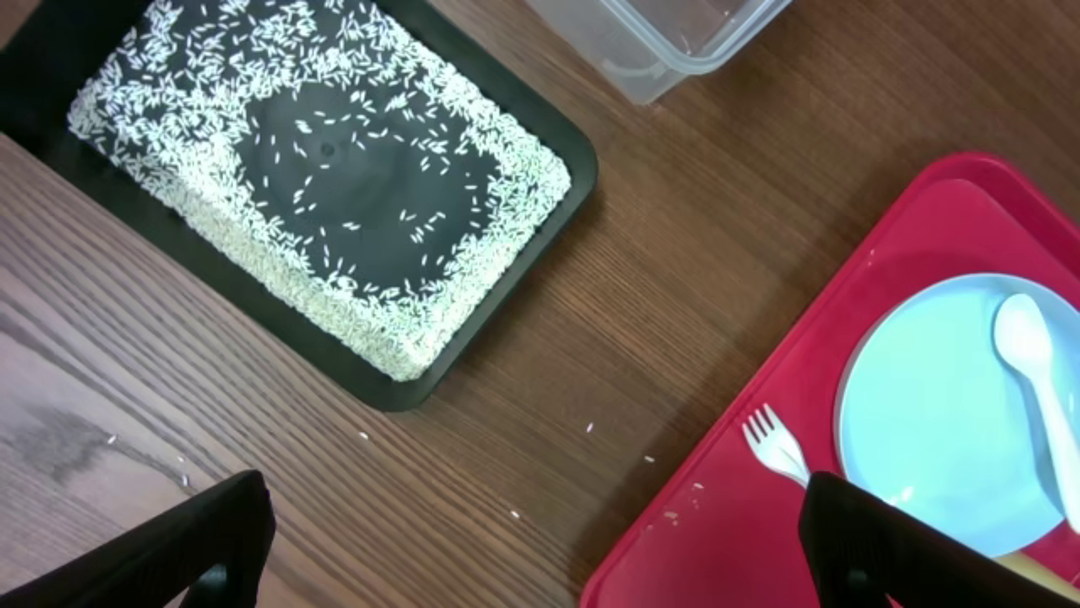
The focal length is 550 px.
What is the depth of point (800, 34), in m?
0.338
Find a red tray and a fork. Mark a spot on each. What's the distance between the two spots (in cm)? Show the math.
Red tray: pixel (706, 551), depth ~ 35.6 cm
Fork: pixel (773, 446), depth ~ 35.0 cm
Difference across the image ~ 8.1 cm
Depth difference = 35.6 - 35.0 = 0.6 cm
Total distance = sqrt(difference across the image**2 + depth difference**2) = sqrt(8.1**2 + 0.6**2) = 8.1 cm
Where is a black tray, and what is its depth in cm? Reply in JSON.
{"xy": [70, 36], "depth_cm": 28.7}
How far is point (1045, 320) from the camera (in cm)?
34.9
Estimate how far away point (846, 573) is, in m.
0.083
